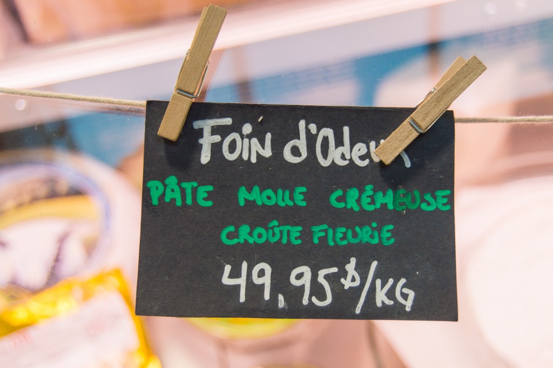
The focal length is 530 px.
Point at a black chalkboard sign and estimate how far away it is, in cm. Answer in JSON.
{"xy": [295, 216], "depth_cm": 26.6}
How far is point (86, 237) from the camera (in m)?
0.280
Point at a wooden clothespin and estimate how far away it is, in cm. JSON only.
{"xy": [191, 72], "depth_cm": 25.8}
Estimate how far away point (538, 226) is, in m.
0.282
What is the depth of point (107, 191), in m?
0.285
